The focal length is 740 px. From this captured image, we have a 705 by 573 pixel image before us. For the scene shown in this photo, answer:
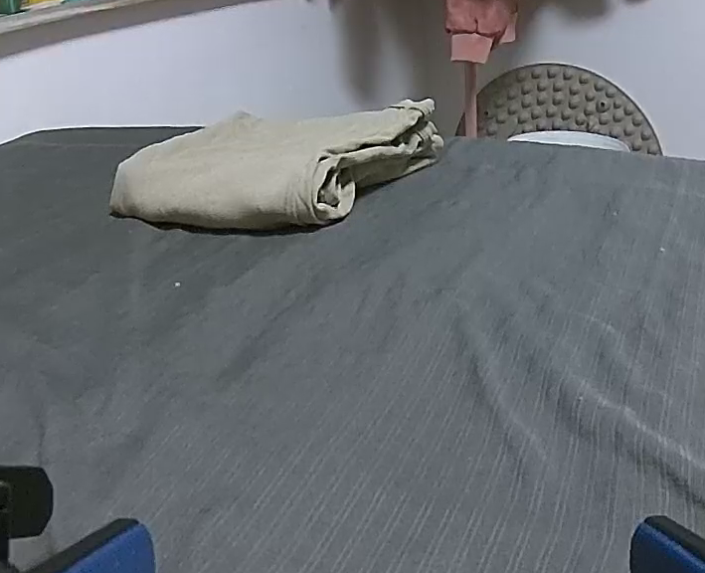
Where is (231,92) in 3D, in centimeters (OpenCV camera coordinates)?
(-19.7, -31.5, 115.6)

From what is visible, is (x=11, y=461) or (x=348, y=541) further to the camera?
(x=11, y=461)

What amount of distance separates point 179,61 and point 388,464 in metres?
0.945

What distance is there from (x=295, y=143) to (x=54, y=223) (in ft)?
0.619

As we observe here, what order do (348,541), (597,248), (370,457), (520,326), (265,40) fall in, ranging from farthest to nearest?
(265,40) → (597,248) → (520,326) → (370,457) → (348,541)

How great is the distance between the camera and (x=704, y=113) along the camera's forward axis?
1422 mm

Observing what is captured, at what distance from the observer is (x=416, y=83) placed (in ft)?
5.434

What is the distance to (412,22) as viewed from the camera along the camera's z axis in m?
1.593

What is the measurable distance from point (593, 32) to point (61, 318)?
4.646 ft

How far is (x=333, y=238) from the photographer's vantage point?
1.332 feet

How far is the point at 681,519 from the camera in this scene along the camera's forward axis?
0.627 feet

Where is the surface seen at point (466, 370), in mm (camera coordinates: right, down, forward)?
(43, 32, 276)

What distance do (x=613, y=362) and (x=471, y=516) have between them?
9.8 centimetres

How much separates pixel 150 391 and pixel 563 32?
57.52 inches

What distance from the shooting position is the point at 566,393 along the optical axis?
255 mm

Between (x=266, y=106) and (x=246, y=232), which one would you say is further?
(x=266, y=106)

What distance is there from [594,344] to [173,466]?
0.545 feet

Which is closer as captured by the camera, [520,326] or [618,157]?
[520,326]

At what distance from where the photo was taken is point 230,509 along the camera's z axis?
0.218m

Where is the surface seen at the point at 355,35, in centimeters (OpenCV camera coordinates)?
(0.2, -50.9, 143.8)

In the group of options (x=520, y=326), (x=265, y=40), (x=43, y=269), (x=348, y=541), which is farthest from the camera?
(x=265, y=40)

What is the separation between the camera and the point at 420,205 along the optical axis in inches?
17.18

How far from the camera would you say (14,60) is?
801mm
